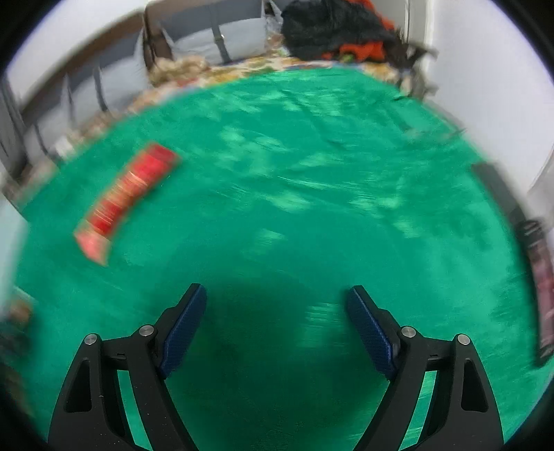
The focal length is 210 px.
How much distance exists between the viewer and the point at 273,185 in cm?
18.2

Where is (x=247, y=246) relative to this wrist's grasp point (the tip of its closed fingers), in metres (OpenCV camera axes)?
(-0.020, -0.026, 0.021)

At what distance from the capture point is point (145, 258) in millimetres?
151

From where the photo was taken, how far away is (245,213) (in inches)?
6.57

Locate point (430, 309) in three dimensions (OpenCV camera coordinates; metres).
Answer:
(0.104, 0.052, 0.108)

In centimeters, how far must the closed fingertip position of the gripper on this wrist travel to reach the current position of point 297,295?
1.3

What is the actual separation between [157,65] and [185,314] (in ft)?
4.217

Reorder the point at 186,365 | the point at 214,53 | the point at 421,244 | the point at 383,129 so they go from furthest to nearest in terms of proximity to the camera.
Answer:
1. the point at 214,53
2. the point at 383,129
3. the point at 421,244
4. the point at 186,365

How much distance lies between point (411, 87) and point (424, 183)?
1021 mm

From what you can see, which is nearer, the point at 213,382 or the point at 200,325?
the point at 213,382

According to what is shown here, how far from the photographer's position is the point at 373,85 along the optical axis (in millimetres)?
346

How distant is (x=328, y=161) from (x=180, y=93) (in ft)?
2.507

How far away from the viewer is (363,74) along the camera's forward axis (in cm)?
40.5

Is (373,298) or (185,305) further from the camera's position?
(373,298)

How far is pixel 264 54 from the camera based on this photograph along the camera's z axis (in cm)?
91.2

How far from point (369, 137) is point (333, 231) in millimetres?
147

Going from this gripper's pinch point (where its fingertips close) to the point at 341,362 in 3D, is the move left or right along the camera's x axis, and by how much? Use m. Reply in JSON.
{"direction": "right", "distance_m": 0.036}

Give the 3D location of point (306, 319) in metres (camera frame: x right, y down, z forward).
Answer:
(0.019, 0.052, 0.118)

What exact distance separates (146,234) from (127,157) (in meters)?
0.183

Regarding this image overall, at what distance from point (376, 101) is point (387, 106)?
0.90 inches

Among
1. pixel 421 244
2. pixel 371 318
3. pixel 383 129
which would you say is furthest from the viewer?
pixel 383 129

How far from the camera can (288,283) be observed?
13.2cm

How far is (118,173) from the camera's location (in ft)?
0.769

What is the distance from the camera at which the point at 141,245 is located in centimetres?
15.8

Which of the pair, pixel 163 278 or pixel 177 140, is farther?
pixel 177 140

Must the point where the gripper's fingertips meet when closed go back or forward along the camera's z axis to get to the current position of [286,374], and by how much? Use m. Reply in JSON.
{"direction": "back", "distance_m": 0.028}

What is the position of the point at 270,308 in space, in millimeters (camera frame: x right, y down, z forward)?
(-3, 47, 124)
